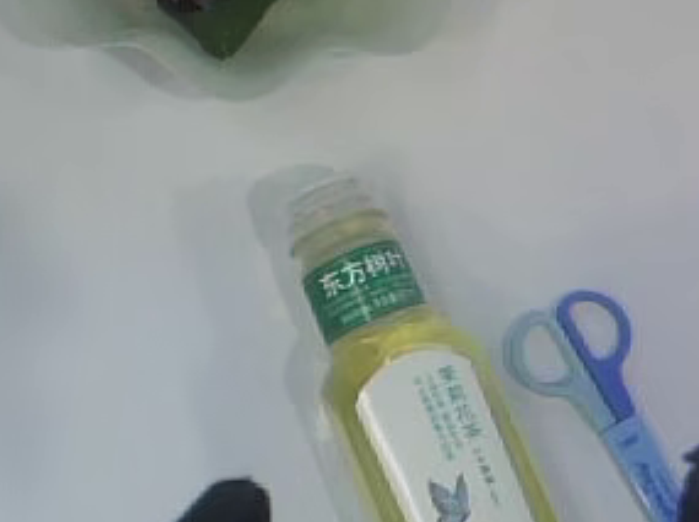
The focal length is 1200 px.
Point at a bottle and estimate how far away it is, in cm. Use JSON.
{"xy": [415, 408], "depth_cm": 42.0}
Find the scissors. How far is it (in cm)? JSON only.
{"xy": [589, 383], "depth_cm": 48.8}
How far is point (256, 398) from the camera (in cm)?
47.6
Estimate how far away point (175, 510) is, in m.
0.461
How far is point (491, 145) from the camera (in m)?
0.515
